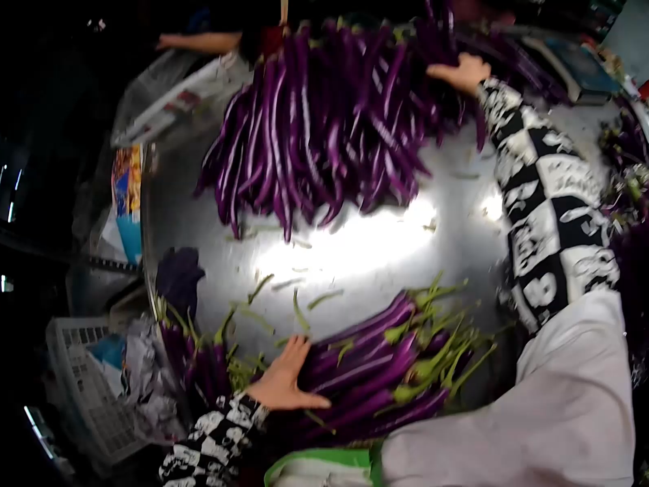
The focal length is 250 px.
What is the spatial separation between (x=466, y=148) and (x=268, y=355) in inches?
25.16

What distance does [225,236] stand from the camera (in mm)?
564

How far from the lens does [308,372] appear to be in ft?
1.40

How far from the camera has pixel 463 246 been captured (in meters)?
0.45

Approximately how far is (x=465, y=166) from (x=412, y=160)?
0.503 ft

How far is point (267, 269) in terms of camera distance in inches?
20.85

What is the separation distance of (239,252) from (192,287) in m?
0.17

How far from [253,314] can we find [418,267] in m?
0.36

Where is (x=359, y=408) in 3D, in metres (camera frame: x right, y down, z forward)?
(0.046, 0.261, 0.329)

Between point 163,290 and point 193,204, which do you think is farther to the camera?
point 193,204

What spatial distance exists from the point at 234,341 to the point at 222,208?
30.5 cm

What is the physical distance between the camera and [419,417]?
11.56 inches

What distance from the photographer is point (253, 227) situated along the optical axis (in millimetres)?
551

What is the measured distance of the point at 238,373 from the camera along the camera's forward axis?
508mm

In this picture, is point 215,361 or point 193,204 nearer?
point 215,361

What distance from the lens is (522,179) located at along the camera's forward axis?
18.8 centimetres

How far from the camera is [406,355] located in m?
0.31

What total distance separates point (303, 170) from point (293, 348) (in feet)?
1.08

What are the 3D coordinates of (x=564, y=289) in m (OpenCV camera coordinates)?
(0.174, 0.035, 0.117)

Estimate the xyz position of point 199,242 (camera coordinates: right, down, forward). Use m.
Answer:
(-0.321, -0.001, 0.580)
